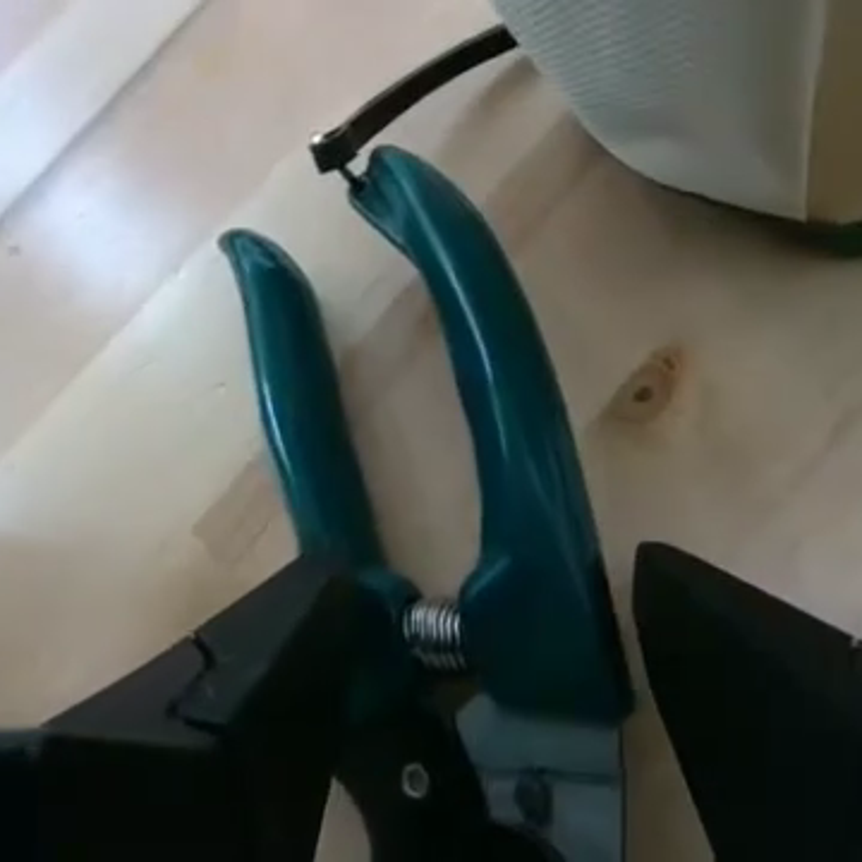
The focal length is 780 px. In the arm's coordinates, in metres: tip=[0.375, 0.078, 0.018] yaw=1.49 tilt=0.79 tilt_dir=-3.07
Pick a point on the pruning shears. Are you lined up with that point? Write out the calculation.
Pruning shears: at (523, 480)
Where the gripper would land, going straight down: (499, 572)
Error right in the image ≈ 0.004 m
Error up in the image ≈ 0.006 m
Image right, in the arm's axes = (cos(yaw), sin(yaw)) = (cos(1.49), sin(1.49)) = (0.081, 0.997)
Image up, in the arm's axes = (-sin(yaw), cos(yaw)) = (-0.997, 0.081)
Move = error right × image right + error up × image up = 0.004 × (0.081, 0.997) + 0.006 × (-0.997, 0.081) = (-0.006, 0.004) m
Goal = tip + move = (0.375, 0.078) + (-0.006, 0.004) = (0.369, 0.082) m
Length of the move = √((-0.006)² + 0.004²) = 0.007 m
Lined up (within 0.02 m)? 0.007 < 0.02, so yes
